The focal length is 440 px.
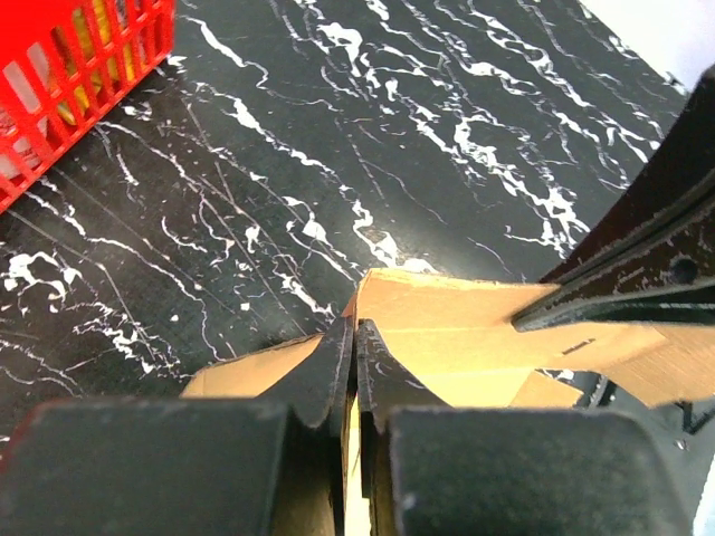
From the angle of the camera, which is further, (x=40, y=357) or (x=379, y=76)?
(x=379, y=76)

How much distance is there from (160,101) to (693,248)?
35.0 cm

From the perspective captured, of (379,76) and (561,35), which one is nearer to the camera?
(379,76)

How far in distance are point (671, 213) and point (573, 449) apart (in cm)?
12.7

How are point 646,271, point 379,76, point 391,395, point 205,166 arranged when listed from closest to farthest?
point 391,395 < point 646,271 < point 205,166 < point 379,76

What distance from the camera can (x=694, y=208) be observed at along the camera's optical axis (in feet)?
0.399

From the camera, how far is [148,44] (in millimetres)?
298

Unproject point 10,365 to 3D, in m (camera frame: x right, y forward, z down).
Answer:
(-0.219, 0.271, 0.059)

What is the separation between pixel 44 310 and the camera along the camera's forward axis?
28.3 centimetres

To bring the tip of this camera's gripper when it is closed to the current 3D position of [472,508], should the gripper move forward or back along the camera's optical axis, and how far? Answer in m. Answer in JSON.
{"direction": "back", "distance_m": 0.118}

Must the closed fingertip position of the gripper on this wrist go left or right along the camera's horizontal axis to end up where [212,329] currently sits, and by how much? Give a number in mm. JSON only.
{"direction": "left", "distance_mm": 102}

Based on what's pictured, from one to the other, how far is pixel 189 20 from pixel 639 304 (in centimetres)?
38.2

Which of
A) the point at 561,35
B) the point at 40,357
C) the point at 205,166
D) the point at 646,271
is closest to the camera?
the point at 646,271

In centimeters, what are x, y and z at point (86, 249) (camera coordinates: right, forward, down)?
(-18.8, 29.7, -1.6)

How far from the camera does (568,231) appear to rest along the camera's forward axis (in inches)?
16.39

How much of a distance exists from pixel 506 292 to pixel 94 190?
0.290 meters

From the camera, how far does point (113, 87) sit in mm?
305

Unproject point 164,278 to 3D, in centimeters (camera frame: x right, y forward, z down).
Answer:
(-13.8, 30.7, 0.5)

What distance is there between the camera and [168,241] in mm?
314

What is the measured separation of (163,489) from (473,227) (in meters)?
0.379

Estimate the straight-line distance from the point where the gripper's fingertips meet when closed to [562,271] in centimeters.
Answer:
8.6

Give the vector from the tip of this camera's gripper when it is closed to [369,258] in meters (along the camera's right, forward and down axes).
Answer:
(0.010, 0.204, -0.030)

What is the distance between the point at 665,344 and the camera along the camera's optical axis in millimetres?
269

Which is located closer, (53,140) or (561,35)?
(53,140)

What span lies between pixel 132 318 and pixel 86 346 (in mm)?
32

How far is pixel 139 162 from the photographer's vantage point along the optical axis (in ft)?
1.050

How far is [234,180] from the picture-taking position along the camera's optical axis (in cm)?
33.7
